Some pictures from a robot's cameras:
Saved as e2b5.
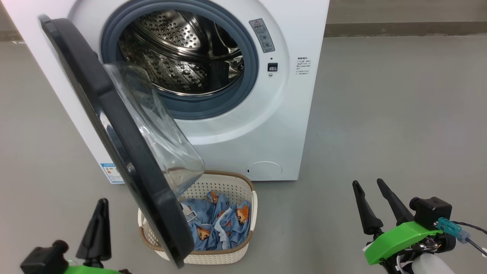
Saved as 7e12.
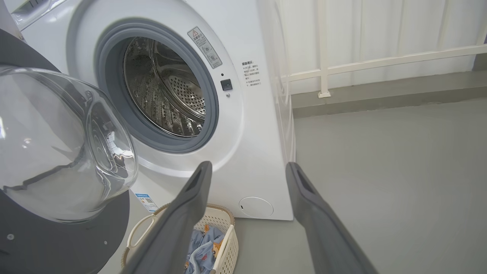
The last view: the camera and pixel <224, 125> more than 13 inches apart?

Yes.

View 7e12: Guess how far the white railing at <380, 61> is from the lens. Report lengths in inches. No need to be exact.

Around 38 inches.

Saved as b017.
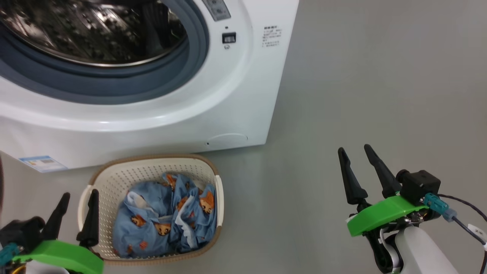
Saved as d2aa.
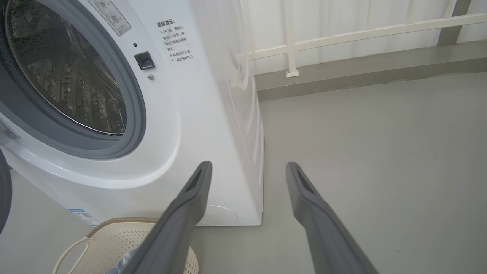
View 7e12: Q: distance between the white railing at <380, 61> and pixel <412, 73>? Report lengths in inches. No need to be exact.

Around 9 inches.

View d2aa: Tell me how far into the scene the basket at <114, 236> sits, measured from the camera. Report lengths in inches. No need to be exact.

Around 19 inches.

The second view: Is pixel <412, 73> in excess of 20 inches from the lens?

Yes.

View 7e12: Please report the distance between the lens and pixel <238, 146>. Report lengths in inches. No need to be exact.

Around 18 inches.

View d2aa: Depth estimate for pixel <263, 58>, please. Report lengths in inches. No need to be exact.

Around 41 inches.

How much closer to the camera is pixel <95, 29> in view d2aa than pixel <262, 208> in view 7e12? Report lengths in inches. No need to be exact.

13 inches.

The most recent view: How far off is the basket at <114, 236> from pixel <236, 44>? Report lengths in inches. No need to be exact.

Around 22 inches.

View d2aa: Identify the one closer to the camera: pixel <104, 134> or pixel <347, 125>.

Pixel <104, 134>.

